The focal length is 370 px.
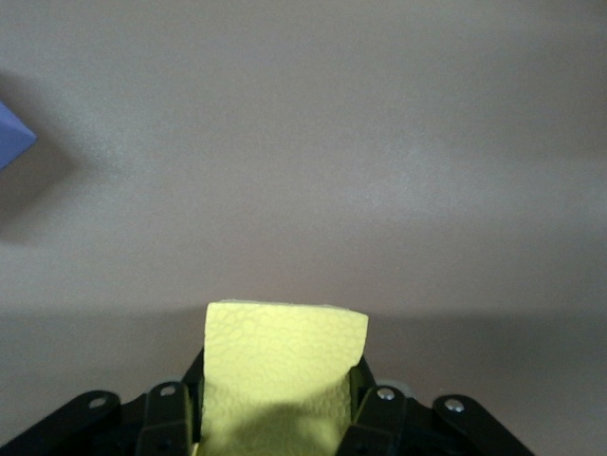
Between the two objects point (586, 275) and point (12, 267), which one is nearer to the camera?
point (12, 267)

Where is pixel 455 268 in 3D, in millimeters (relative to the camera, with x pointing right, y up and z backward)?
(81, -20, -199)

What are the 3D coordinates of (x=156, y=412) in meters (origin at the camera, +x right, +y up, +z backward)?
(-0.042, -0.050, -0.101)

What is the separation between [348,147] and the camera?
195 mm

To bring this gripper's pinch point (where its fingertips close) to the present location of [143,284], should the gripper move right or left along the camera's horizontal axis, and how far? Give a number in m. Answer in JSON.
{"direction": "left", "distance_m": 0.070}

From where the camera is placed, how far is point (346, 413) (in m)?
0.130

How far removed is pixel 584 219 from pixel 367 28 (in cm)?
16.5

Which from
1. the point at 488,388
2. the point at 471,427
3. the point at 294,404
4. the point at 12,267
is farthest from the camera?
the point at 488,388

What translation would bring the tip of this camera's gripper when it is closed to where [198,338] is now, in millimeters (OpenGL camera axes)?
(-43, 10, -17)

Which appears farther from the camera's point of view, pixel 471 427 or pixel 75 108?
pixel 75 108

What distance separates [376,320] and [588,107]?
17.7 cm

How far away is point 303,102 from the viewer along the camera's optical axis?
19.4 centimetres

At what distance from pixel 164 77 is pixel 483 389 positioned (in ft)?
0.772

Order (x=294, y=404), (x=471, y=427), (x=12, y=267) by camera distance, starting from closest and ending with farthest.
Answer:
(x=471, y=427) < (x=294, y=404) < (x=12, y=267)

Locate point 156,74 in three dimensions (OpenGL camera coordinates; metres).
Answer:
(-0.076, 0.080, -0.186)

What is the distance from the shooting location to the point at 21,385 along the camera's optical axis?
17.1 centimetres

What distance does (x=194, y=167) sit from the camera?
18.5 cm

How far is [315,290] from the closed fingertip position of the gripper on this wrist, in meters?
0.043

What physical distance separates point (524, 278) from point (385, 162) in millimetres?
102

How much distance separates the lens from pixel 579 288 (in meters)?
0.209

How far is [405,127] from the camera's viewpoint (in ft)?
0.655

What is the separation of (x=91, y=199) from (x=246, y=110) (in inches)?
3.48

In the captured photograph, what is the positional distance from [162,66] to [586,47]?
0.793 ft

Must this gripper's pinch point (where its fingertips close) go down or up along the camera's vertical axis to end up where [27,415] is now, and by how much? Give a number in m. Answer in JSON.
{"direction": "down", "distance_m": 0.024}

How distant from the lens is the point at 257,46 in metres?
0.192

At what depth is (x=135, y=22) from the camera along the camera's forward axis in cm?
18.5

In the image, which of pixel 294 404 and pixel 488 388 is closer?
pixel 294 404
